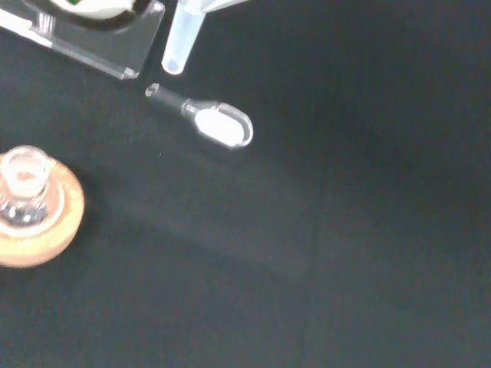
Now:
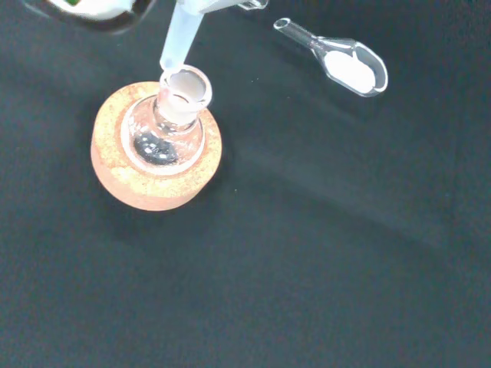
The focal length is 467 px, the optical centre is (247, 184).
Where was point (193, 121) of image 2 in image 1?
[42, 190]
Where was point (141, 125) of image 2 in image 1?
[2, 196]
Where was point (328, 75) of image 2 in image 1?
[199, 132]
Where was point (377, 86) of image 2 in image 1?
[244, 139]
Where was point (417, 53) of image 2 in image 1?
[285, 106]
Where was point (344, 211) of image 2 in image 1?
[210, 251]
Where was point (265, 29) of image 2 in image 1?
[138, 96]
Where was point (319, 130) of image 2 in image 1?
[189, 181]
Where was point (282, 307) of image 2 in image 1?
[147, 343]
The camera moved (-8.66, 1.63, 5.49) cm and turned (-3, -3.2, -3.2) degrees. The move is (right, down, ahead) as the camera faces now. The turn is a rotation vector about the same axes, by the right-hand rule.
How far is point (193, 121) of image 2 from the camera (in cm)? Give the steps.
Match in image 1: (42, 190)
Lens distortion: small
Corrected for the turn = (42, 190) rotated by (3, 3.2, 3.2) degrees = (73, 155)
Parallax in x = 73 - 193 = -120 px
Pixels from centre = 73 - 247 = -174 px
Depth = (focal length × move right - pixels from centre × move ahead) / parallax = (467 × (-8.66) - (-174) × 5.49) / (-120) = (-4044.22 - (-955.26)) / (-120) = -3088.96 / (-120) = 25.7 cm
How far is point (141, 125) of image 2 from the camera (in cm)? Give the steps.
Match in image 1: (2, 196)
Lens distortion: small
Corrected for the turn = (2, 196) rotated by (3, 3.2, 3.2) degrees = (35, 159)
Parallax in x = 35 - 141 = -106 px
Pixels from centre = 35 - 247 = -212 px
Depth = (focal length × move right - pixels from centre × move ahead) / parallax = (467 × (-8.66) - (-212) × 5.49) / (-106) = (-4044.22 - (-1163.88)) / (-106) = -2880.34 / (-106) = 27.2 cm
